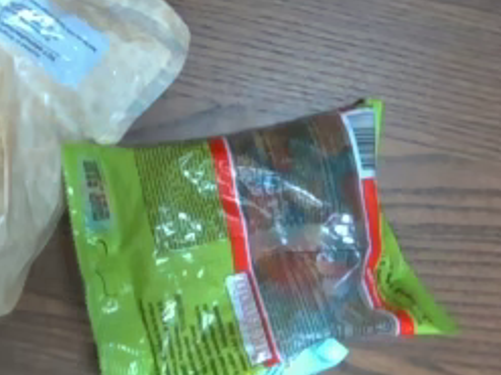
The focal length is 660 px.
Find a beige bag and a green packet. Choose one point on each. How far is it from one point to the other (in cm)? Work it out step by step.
Beige bag: at (67, 45), depth ≈ 31.1 cm
Green packet: at (244, 264), depth ≈ 33.8 cm
Gap in the image plane ≈ 13.6 cm
Depth gap = 33.8 − 31.1 = 2.7 cm
Distance = √(gap in the image plane² + depth gap²) = √(13.6² + 2.7²) = 13.9 cm
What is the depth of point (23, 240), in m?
0.330
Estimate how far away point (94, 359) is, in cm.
37.6
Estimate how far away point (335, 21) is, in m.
0.366
